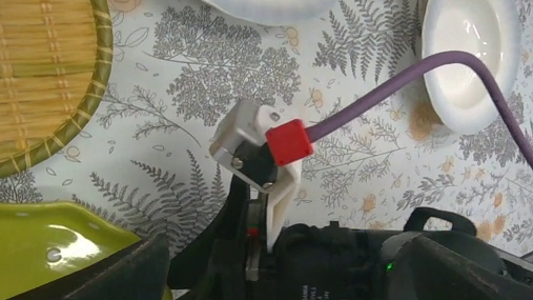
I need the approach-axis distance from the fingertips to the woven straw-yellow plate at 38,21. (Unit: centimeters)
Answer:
15.6
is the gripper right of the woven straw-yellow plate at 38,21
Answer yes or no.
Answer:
yes
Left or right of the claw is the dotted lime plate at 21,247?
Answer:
left
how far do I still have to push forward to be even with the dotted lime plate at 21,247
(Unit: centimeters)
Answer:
6.0
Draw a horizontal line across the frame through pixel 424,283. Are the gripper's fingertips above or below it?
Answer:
above
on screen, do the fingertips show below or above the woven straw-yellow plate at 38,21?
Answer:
below
